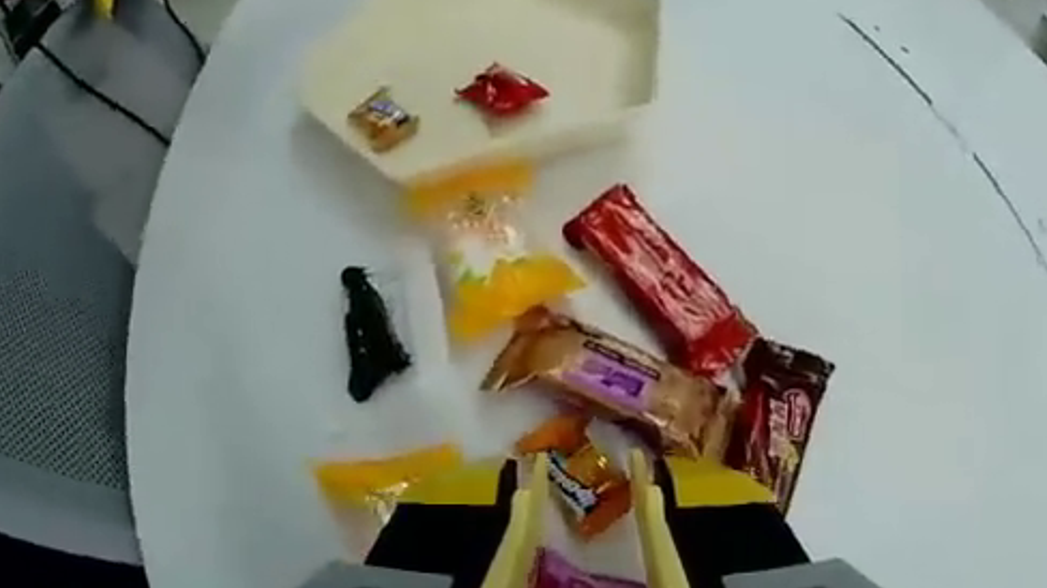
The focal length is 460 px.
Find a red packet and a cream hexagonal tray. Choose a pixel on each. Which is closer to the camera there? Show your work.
Red packet: at (689, 312), depth ≈ 16.3 cm
Cream hexagonal tray: at (561, 22), depth ≈ 26.8 cm
Compare the depths: 16.3 < 26.8
Answer: red packet
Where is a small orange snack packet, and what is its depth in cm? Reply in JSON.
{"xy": [588, 488], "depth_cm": 13.6}
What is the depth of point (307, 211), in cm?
19.3
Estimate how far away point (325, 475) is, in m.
0.134
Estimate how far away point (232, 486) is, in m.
0.127
